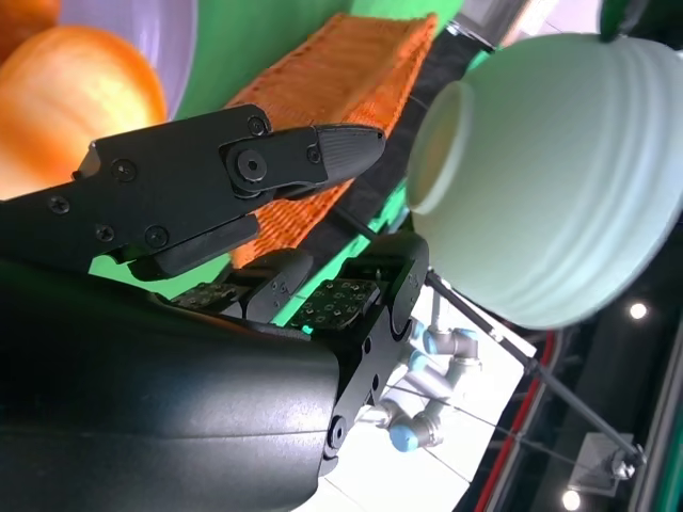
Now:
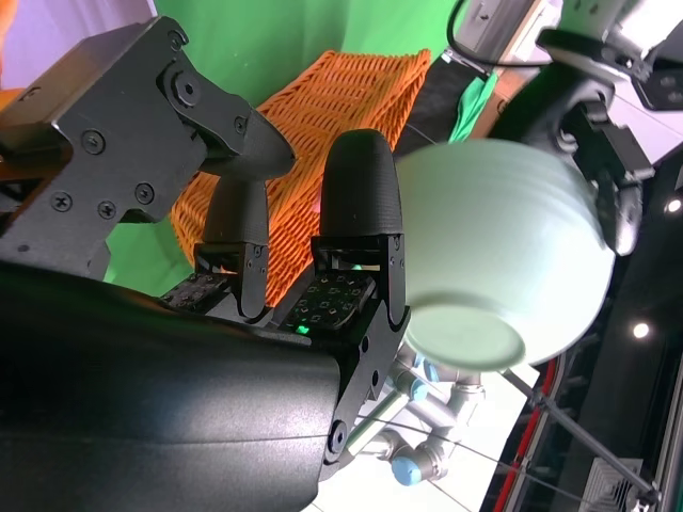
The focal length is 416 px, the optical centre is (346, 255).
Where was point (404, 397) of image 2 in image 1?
[403, 367]
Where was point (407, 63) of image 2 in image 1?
[415, 26]
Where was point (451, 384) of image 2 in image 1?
[450, 357]
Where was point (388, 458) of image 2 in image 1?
[387, 426]
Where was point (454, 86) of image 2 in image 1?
[460, 59]
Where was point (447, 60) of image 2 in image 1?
[453, 32]
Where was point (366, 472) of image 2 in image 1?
[365, 438]
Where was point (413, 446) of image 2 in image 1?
[411, 415]
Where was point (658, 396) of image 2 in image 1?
[652, 374]
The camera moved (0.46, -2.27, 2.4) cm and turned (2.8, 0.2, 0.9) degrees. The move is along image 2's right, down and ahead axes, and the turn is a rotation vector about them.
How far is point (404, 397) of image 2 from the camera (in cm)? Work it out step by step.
Same point in image 1: (403, 367)
Lens distortion: small
Corrected for the turn = (403, 367) rotated by (-2.8, -0.2, -0.9) degrees = (404, 388)
Parallax in y = 388 − 397 = -9 px, too small to triangulate
Depth ≈ 148.0 cm
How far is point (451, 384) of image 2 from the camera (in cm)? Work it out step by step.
Same point in image 1: (450, 357)
Lens distortion: small
Corrected for the turn = (450, 357) rotated by (-2.8, -0.2, -0.9) degrees = (452, 377)
Parallax in y = 377 − 384 = -7 px, too small to triangulate
Depth ≈ 179.5 cm
